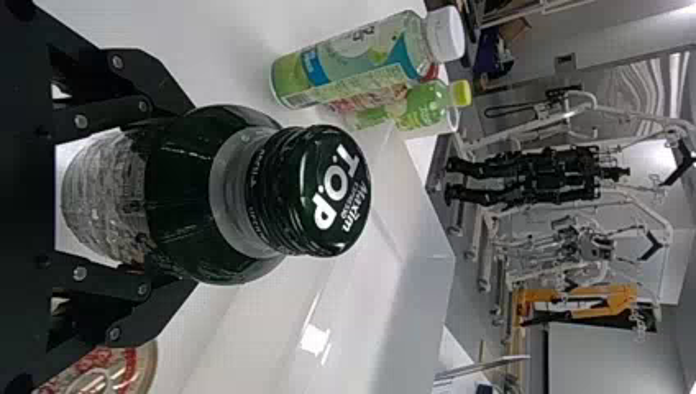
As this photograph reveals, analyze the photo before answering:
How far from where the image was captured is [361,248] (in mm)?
447

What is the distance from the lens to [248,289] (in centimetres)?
28.7
